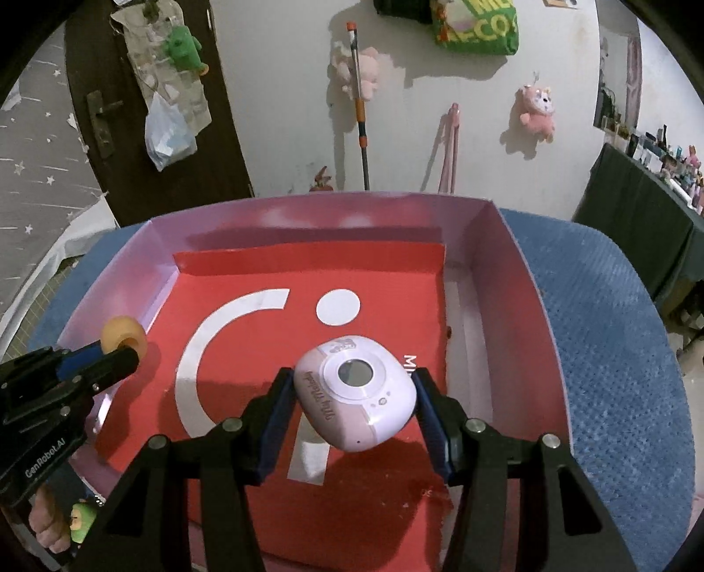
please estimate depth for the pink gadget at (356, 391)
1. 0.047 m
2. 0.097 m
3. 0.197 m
2.
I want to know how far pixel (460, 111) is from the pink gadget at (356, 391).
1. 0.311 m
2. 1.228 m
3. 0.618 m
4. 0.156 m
2.
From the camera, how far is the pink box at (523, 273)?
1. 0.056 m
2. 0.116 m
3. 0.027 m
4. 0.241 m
2.
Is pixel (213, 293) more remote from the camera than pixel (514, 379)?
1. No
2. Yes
2.
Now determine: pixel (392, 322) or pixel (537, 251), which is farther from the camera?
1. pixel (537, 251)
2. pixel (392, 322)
1.
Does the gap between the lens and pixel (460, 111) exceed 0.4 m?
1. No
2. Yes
2.
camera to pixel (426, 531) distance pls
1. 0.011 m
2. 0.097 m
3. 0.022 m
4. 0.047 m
2.
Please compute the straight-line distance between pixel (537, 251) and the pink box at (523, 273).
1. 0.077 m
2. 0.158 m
2.
